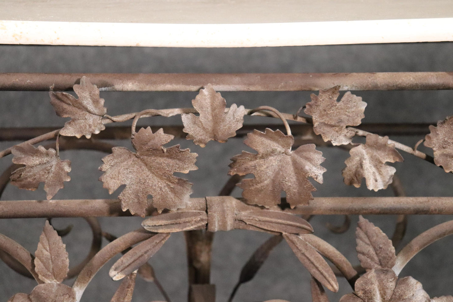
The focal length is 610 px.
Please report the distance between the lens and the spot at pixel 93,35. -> 20.7 inches.
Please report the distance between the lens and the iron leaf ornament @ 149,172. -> 19.7 inches.
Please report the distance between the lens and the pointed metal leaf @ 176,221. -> 20.3 inches.
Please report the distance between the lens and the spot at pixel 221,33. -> 20.8 inches.
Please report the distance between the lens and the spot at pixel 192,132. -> 19.5 inches.
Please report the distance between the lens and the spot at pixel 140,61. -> 26.5 inches.
